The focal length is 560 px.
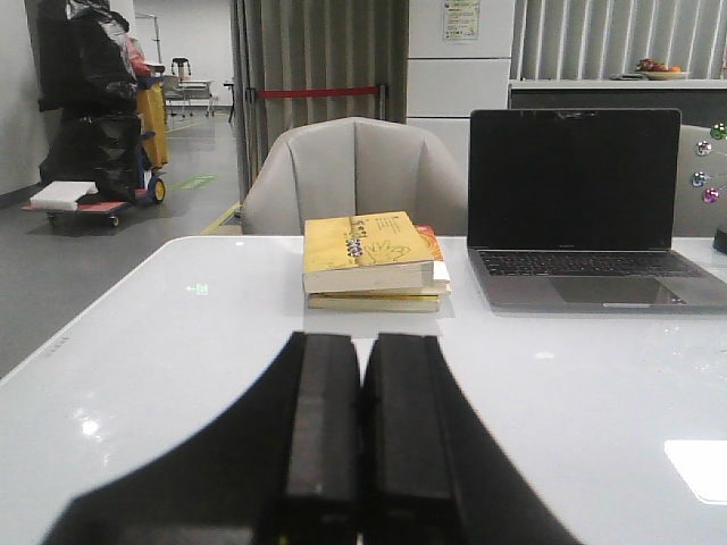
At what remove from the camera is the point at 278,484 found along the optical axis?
2.74 inches

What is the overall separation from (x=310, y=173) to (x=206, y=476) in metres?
1.116

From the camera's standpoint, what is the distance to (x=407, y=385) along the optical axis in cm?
9.4

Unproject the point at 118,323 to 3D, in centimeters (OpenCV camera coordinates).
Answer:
(-27.3, 8.4, 62.4)

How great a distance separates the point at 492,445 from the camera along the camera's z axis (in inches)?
3.18

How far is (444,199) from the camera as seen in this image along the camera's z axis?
3.683 ft

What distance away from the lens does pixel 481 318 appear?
0.624 m

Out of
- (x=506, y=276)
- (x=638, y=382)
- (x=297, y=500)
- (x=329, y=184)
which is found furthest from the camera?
(x=329, y=184)

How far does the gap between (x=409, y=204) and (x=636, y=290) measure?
57.8 centimetres

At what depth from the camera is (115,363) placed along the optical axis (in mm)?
540

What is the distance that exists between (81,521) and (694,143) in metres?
1.156

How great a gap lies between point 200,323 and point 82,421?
0.186 meters

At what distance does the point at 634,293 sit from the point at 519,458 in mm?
348

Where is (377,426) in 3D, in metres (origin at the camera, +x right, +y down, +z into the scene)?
(0.002, 0.027, 0.083)

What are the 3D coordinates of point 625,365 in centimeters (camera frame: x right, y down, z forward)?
(24.5, 11.1, 52.8)

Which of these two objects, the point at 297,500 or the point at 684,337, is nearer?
the point at 297,500

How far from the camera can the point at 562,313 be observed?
2.077 ft

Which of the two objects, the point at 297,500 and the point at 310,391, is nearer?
the point at 297,500

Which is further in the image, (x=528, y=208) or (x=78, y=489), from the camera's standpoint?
(x=528, y=208)

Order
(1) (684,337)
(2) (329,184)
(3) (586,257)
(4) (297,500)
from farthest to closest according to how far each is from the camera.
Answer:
(2) (329,184) → (3) (586,257) → (1) (684,337) → (4) (297,500)

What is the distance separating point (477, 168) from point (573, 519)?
1.779 feet

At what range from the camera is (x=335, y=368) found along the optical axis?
0.101 m

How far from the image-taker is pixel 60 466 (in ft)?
1.316
